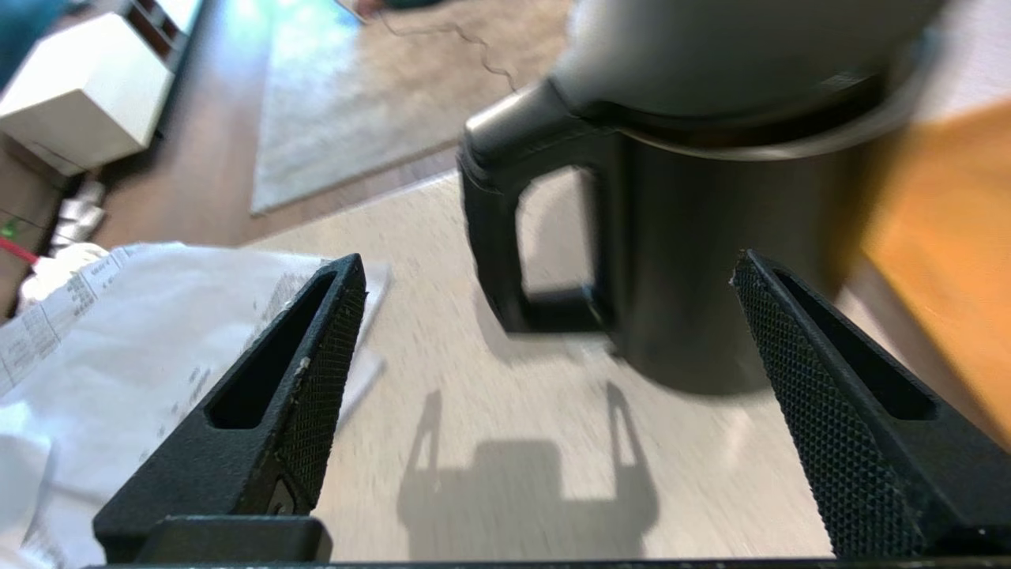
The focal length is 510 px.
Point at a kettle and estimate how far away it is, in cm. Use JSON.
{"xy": [721, 107], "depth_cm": 14.5}
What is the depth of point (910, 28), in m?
0.141
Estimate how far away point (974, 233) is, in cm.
29.0
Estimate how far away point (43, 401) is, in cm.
39.7
